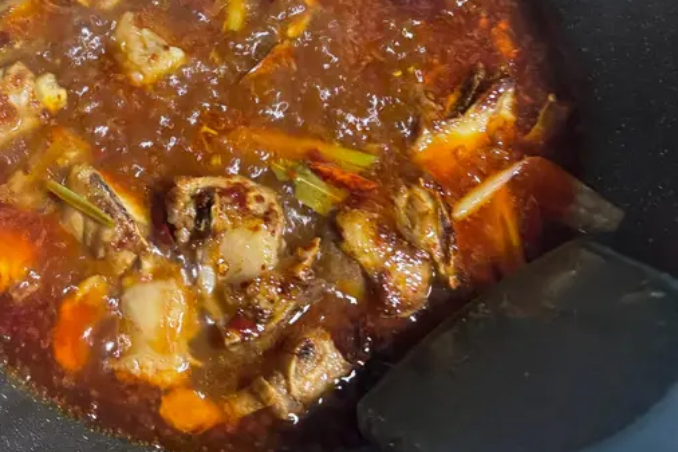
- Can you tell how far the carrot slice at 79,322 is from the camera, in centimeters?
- Approximately 37.6 centimeters.
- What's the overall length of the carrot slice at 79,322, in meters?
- Approximately 0.030 meters.
